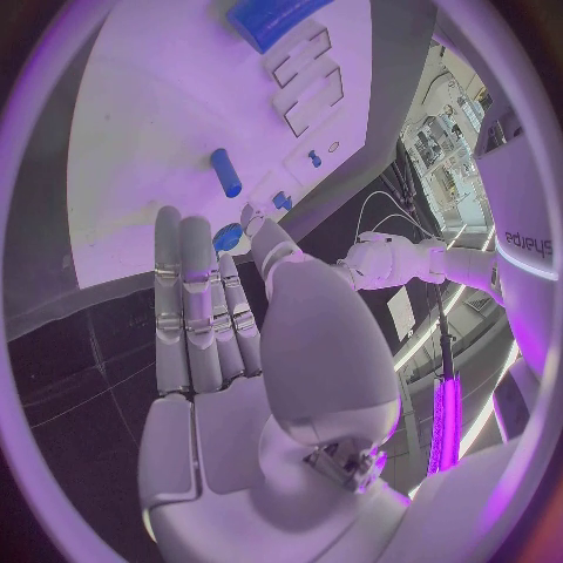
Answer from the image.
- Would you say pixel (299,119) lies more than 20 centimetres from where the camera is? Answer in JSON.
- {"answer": false}
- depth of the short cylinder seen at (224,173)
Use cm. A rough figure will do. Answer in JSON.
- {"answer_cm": 12}
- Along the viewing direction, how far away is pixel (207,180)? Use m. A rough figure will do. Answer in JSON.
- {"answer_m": 0.15}
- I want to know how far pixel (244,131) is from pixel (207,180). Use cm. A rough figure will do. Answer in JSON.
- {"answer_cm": 6}
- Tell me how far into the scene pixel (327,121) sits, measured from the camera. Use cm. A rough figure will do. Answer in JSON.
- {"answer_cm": 17}
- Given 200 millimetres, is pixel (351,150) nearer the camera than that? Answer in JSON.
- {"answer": false}
